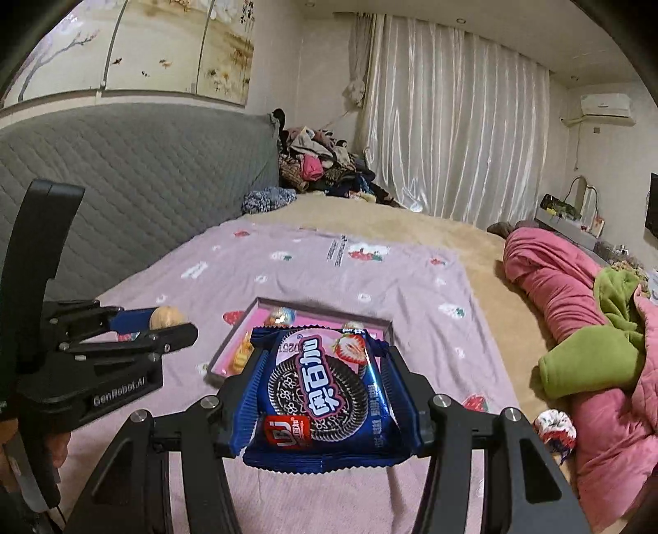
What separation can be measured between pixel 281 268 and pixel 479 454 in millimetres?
666

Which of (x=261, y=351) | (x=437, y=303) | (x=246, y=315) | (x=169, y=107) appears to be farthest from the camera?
(x=169, y=107)

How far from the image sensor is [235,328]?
47.9 cm

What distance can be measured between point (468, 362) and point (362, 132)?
98.80 inches

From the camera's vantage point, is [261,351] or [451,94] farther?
[451,94]

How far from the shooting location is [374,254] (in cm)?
87.8

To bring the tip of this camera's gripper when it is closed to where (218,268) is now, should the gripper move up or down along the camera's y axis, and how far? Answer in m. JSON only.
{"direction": "up", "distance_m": 0.093}

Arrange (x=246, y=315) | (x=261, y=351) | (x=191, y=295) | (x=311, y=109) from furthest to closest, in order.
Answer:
(x=311, y=109) → (x=191, y=295) → (x=246, y=315) → (x=261, y=351)

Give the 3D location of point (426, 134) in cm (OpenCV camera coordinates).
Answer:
(100.4, -153.3, 206.2)

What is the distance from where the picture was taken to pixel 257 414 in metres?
0.084

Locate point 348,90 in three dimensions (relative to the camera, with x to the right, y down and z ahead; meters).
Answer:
(0.231, -2.093, 2.081)

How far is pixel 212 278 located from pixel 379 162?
2.241m

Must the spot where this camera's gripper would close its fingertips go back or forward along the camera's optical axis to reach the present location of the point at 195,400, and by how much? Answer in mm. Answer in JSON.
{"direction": "forward", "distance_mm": 218}

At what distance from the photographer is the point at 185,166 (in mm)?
837

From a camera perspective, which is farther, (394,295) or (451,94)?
(451,94)

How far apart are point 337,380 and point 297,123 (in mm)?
2932

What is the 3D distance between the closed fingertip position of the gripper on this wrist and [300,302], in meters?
0.465

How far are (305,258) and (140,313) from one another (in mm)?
641

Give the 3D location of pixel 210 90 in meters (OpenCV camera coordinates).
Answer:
(-0.686, -1.164, 1.034)

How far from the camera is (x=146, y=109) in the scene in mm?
591

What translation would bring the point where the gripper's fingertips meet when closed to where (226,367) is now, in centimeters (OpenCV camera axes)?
(-18.1, 10.8, 28.3)

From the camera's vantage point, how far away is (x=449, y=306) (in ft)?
2.049

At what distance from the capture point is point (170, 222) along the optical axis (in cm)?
81.8

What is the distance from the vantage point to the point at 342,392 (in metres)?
0.088

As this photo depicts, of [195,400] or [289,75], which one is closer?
[195,400]

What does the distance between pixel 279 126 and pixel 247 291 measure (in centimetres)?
161.5

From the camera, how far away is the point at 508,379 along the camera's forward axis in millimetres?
413
